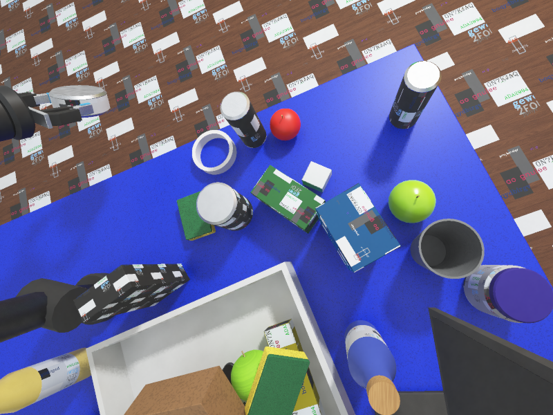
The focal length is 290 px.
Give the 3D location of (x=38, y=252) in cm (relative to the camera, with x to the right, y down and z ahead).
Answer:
(-55.6, 10.6, 67.2)

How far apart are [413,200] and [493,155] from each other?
1.022 metres

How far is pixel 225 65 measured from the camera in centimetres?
153.7

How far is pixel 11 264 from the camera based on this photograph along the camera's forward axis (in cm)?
68.1

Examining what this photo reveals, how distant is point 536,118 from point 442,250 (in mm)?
1139

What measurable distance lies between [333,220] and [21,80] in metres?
2.346

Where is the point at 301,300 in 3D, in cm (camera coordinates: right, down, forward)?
(4.0, 15.2, 46.9)

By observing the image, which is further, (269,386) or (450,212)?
(450,212)

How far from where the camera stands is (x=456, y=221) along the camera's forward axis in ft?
1.374

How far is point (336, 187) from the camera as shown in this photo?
0.565m

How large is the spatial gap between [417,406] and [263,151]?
1.731 ft

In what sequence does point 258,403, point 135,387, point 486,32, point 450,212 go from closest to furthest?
point 258,403 → point 450,212 → point 135,387 → point 486,32

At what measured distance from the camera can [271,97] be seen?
1450 mm

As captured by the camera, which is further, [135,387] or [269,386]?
[135,387]

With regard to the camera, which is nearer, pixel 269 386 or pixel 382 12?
pixel 269 386

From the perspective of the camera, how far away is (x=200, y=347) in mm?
557

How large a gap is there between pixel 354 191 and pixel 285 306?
27.1cm

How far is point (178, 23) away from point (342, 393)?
192.1cm

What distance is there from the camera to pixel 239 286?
0.491 metres

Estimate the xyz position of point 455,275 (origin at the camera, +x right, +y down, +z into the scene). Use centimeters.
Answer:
(25.7, 9.8, 41.3)

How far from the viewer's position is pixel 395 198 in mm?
485

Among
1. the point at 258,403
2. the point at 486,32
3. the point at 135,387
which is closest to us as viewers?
the point at 258,403

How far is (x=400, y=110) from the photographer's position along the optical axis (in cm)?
50.2
